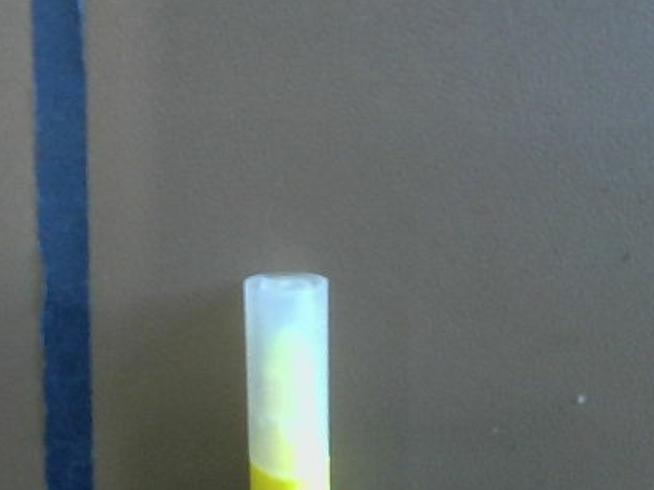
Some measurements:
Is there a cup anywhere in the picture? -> No, there's no cup.
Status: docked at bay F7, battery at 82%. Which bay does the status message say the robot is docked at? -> Bay F7
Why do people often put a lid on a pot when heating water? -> A lid keeps the heat in, so the water boils sooner.
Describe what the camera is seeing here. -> The camera looks at a plain, lightly textured brownish-grey surface. A strip of blue tape runs along the left side, and an object with a translucent whitish cap and a yellow body comes in from the bottom edge. A few tiny specks are visible on the right.
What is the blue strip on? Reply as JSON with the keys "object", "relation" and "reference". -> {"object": "blue strip", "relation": "on", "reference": "brownish-grey surface"}
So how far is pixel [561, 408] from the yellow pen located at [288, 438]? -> That's roughly 5.7 centimetres.
